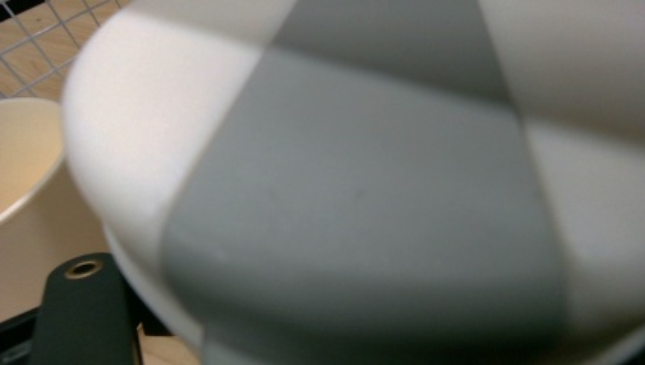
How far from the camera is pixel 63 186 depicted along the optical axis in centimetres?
10.2

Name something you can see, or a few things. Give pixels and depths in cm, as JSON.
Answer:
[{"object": "bowl", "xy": [28, 234], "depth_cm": 10.0}]

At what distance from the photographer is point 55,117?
0.13 metres

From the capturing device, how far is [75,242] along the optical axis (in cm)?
9.6

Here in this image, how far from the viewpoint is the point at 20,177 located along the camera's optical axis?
0.15 m

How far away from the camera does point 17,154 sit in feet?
0.47

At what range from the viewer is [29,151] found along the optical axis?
0.14m

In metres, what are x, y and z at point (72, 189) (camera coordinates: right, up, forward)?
(-0.073, -0.002, 0.096)

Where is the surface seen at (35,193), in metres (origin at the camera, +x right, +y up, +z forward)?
(-0.086, -0.004, 0.099)

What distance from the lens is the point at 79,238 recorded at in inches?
3.74

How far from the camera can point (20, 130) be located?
13.8cm
